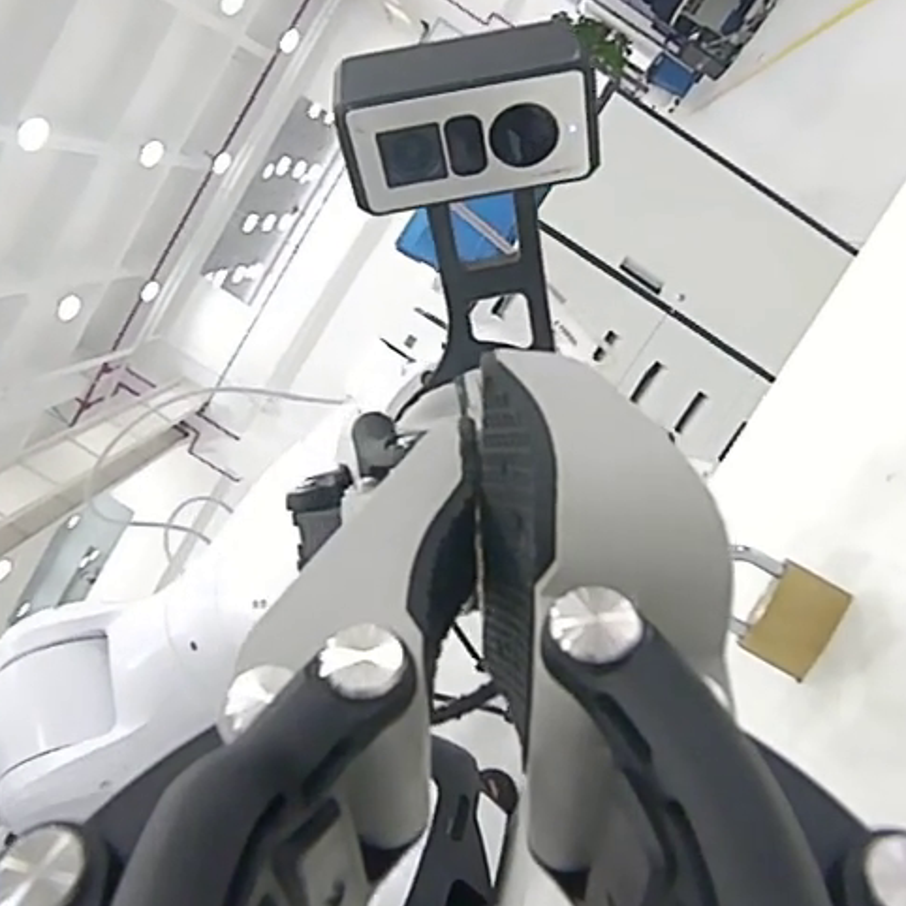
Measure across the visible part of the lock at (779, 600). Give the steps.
Actual span ≈ 4.2 cm
Edge pixels: (751, 653), (796, 569)
Apparent span = √((796 - 751)² + (653 - 569)²) = 95 px
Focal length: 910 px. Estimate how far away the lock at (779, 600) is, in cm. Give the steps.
Distance from the camera = focal length × actual span / apparent span = 910 × 4.2 / 95 = 40.2 cm
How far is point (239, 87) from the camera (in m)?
6.669
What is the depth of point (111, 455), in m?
6.407
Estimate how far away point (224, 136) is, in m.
6.744
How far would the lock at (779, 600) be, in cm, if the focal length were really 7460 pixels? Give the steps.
Distance from the camera = focal length × actual span / apparent span = 7460 × 4.2 / 95 = 329.8 cm
